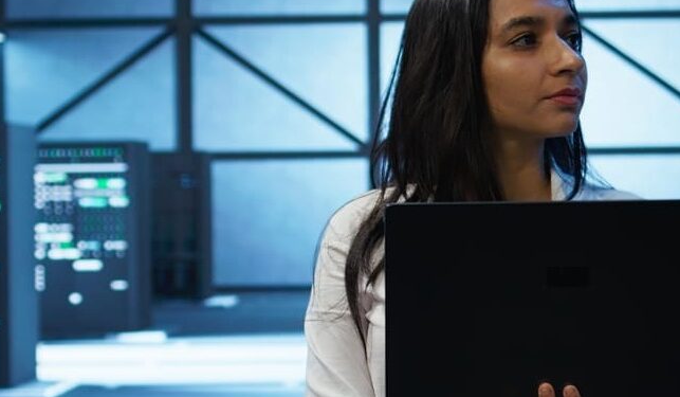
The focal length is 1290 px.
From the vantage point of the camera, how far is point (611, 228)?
1367 mm

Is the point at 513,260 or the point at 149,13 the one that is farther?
the point at 149,13

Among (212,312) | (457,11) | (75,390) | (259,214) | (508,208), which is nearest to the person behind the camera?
(508,208)

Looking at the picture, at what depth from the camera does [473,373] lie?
1.36 meters

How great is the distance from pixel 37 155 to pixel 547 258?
10334 millimetres

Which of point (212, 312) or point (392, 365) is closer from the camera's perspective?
point (392, 365)

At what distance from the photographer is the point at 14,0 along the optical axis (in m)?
16.5

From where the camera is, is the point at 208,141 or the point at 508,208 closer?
the point at 508,208

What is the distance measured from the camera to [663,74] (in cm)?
1575

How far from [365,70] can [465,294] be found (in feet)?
48.6

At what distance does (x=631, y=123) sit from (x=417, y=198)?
14565 mm

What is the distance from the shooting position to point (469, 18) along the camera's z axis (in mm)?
1600

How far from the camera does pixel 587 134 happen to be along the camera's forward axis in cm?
1584

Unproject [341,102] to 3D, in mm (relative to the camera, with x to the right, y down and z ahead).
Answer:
(13, -1201, 16065)

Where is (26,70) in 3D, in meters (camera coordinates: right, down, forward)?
(-3.97, -1.62, 16.37)

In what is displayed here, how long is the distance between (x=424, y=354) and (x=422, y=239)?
0.12 m

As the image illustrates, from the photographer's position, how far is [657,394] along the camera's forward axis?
1.38 m

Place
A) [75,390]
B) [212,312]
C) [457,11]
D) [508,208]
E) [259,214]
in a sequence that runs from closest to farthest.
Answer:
[508,208] → [457,11] → [75,390] → [212,312] → [259,214]

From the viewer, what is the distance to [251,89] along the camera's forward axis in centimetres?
1617

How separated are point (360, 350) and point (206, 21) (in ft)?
49.0

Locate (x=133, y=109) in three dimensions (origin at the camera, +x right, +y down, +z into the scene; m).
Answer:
(-2.60, -1.12, 16.22)

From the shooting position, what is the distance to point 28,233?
8559mm

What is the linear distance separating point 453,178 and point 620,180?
14533mm
